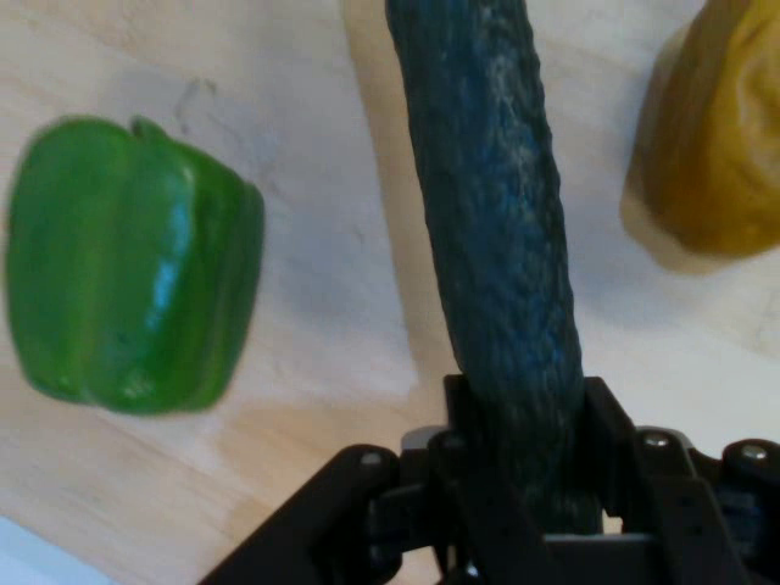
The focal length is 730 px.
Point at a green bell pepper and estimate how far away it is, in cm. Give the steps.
Position in the image: (128, 267)
Opposite edges: (126, 413), (141, 118)
Size in the image = √((141 − 126)² + (413 − 118)²) = 295 px
Physical size ≈ 9.3 cm
Depth = focal length × physical size / size in the image = 730 × 9.3 / 295 = 23.0 cm
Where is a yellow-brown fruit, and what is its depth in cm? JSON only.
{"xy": [719, 135], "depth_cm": 19.9}
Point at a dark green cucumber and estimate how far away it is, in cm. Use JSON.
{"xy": [494, 232], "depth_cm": 15.2}
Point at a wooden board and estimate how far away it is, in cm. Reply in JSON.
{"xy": [322, 244], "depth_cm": 27.5}
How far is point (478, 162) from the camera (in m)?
0.15
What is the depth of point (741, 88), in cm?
19.6
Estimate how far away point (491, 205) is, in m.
0.15
